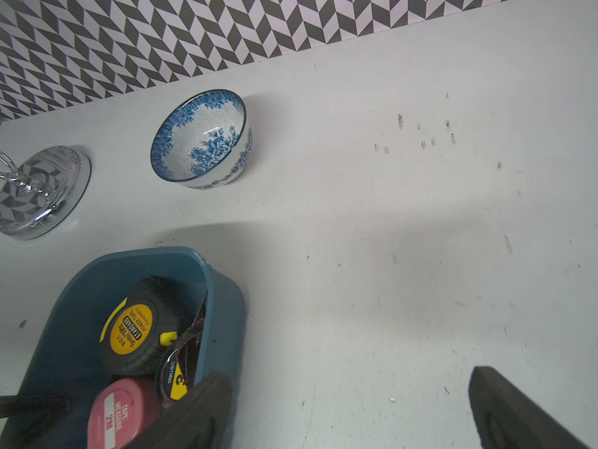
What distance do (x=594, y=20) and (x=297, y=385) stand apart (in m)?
0.49

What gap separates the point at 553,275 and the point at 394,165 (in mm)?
164

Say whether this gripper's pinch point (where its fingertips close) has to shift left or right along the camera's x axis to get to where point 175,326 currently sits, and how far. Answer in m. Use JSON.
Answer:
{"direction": "left", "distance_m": 0.128}

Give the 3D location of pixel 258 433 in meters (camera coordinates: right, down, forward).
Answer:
(-0.032, 0.160, 0.205)

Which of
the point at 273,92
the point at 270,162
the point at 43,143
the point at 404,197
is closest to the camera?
the point at 404,197

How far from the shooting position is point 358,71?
347 mm

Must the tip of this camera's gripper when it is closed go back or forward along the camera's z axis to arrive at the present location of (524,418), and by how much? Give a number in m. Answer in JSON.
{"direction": "back", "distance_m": 0.036}

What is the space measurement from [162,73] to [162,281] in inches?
14.45

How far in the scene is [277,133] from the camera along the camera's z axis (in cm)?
34.3

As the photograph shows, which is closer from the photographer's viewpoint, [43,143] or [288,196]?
[288,196]

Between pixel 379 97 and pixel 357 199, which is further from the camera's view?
pixel 379 97

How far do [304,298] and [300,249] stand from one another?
47mm

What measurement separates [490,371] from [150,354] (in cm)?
25.9

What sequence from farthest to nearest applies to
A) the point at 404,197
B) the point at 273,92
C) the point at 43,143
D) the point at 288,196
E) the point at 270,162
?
the point at 43,143, the point at 273,92, the point at 270,162, the point at 288,196, the point at 404,197

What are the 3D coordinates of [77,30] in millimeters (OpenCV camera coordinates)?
(-324, -268, 433)

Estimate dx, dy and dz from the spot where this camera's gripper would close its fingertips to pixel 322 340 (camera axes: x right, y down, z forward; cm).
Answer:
(0.4, 4.1, 12.5)

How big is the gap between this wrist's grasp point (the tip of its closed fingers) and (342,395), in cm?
12.8

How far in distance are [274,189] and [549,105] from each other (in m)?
0.30

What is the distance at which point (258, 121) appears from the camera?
36.8 centimetres

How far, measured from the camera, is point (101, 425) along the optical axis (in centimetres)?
22.6

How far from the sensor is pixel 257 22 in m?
0.39

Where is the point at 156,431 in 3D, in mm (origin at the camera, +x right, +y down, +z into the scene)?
(-36, 49, 68)

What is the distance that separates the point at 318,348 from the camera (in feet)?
0.70

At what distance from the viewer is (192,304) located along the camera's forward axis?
274 millimetres

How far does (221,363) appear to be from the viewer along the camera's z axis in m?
0.20

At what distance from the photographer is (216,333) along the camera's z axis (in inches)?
8.00

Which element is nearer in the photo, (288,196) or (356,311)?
(356,311)
